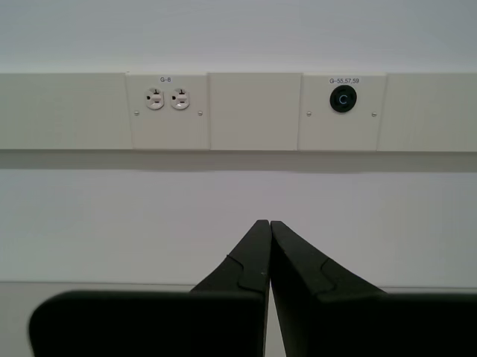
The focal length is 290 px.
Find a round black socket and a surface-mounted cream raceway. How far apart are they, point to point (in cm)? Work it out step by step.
Round black socket: at (342, 99), depth ≈ 43.6 cm
Surface-mounted cream raceway: at (67, 111), depth ≈ 43.4 cm
Gap in the image plane ≈ 41.2 cm
Depth gap = 43.6 - 43.4 = 0.2 cm
Distance = √(gap in the image plane² + depth gap²) = √(41.2² + 0.2²) = 41.2 cm
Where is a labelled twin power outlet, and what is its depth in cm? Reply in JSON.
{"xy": [168, 99], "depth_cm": 43.0}
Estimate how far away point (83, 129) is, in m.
0.446
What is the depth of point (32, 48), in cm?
43.2
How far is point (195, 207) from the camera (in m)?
0.534
